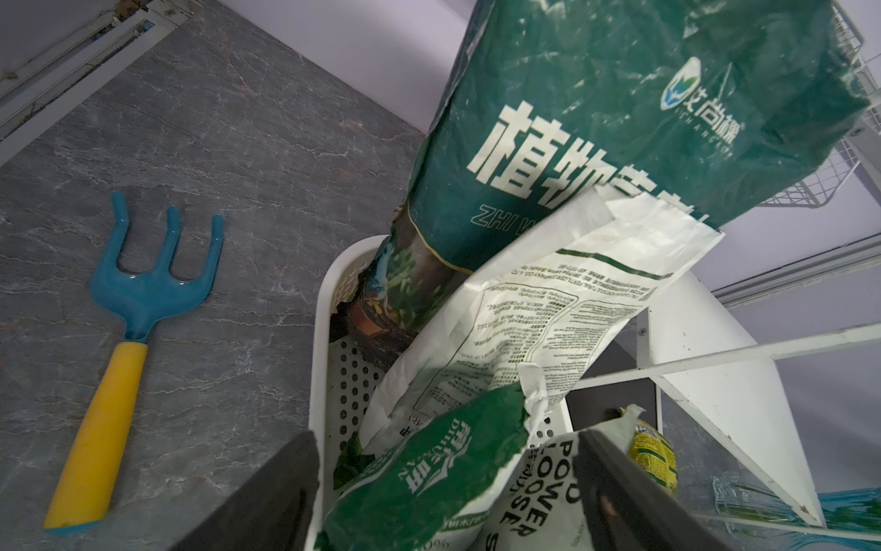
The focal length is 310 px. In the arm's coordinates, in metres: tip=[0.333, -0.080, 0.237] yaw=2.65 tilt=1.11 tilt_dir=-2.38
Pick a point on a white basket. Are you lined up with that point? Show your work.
White basket: at (344, 375)
Where the gripper would land if it went straight down: (303, 465)
Gap right in the image ~ 0.020 m
Gap up in the image ~ 0.069 m
Image right, in the arm's axes = (cos(yaw), sin(yaw)) = (cos(2.65), sin(2.65)) = (-0.882, 0.472)
Image up, in the arm's axes = (-sin(yaw), cos(yaw)) = (-0.472, -0.882)
Move = gap right * image right + gap up * image up = 0.020 * (-0.882, 0.472) + 0.069 * (-0.472, -0.882) = (-0.050, -0.051) m
New position = tip + move = (0.333, -0.080) + (-0.050, -0.051) = (0.283, -0.131) m
Distance to move = sqrt((-0.050)**2 + (-0.051)**2) = 0.071 m
Lined up (within 0.02 m)? 0.071 >= 0.02, so no
